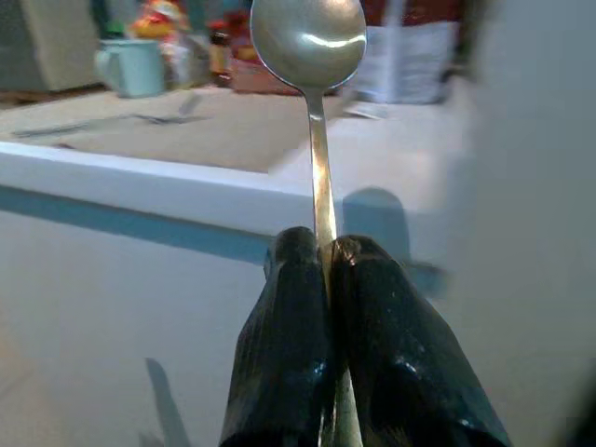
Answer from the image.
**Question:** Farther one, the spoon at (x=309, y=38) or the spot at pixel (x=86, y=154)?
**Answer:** spot at pixel (x=86, y=154)

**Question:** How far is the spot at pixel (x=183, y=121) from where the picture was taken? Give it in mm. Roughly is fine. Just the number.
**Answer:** 431

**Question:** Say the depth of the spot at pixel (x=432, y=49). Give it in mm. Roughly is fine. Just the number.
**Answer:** 474

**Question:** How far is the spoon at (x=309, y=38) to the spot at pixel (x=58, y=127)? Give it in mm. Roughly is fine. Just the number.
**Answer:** 389

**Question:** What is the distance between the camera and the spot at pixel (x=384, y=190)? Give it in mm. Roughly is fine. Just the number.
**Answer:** 232

